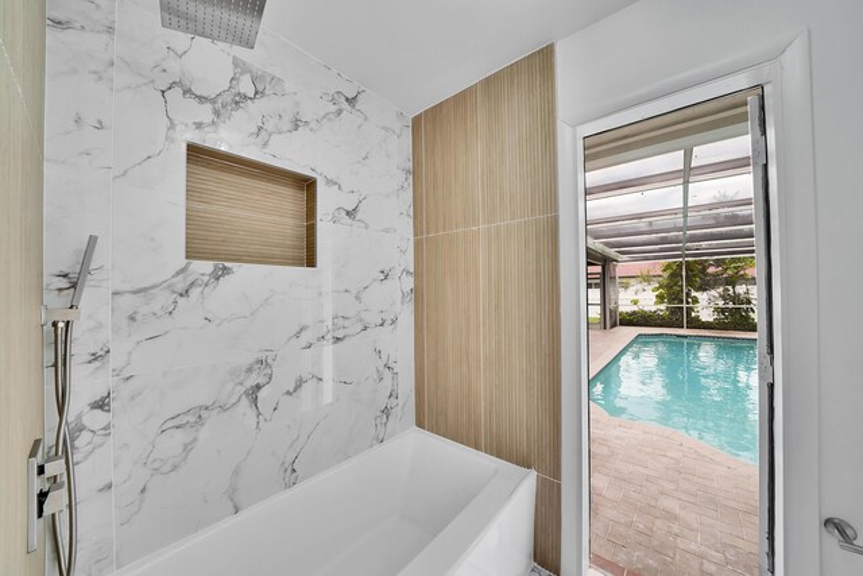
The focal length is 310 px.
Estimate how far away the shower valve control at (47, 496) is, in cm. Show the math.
Edges: (37, 438), (37, 549)
Actual span ≈ 30.1 cm
Span in pixels = 549 − 438 = 111 px
Distance = focal length × actual span / span in pixels = 310 × 30.1 / 111 = 84.1 cm
